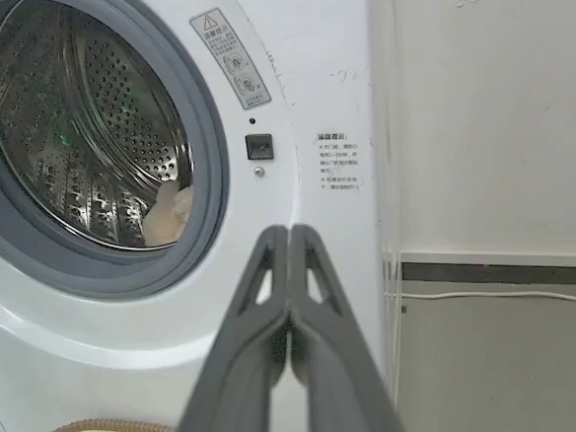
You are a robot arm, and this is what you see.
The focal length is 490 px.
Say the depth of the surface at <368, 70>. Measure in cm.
33.5 cm

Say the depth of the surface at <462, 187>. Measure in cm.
90.7 cm

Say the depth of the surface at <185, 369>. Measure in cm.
51.2 cm

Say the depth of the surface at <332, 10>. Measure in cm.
32.3 cm

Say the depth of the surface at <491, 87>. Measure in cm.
81.8 cm

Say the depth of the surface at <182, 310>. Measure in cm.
50.4 cm

